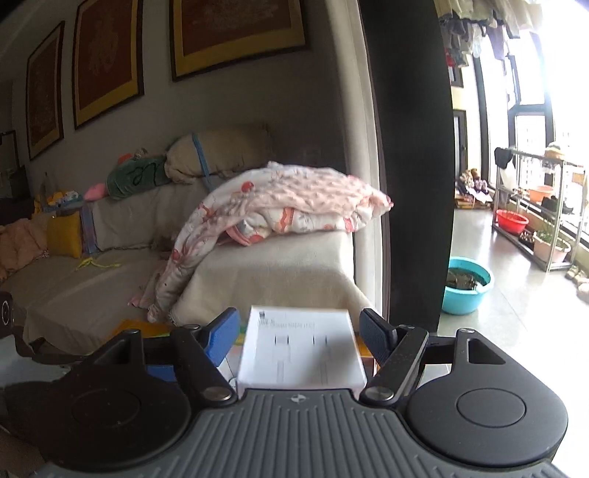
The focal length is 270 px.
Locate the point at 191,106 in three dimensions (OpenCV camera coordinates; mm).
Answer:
(-512, -690, 1131)

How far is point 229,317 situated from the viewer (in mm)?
119

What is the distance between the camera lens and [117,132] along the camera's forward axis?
1.238 m

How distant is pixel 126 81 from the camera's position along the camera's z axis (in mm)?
1113

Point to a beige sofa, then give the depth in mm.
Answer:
(257, 271), 419 mm

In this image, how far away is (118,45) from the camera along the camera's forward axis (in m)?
1.021

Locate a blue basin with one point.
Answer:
[465, 287]

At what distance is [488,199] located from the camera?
2.532m

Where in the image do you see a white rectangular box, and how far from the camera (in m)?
[299,353], 0.110 m

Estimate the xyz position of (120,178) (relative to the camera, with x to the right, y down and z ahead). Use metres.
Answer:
(-0.818, -0.326, 1.050)

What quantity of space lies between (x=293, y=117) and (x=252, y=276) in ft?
2.892

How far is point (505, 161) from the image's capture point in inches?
68.75

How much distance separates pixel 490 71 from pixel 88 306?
377.7cm

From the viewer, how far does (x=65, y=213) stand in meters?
1.231

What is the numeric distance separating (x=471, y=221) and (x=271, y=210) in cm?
256.3

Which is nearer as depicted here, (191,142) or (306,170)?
(306,170)

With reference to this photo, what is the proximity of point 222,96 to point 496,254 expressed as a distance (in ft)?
6.754

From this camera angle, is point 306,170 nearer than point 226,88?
Yes

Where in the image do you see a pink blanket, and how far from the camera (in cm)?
[286,199], 42.6 cm

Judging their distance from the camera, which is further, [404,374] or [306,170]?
[306,170]

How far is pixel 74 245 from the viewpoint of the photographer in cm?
118.7
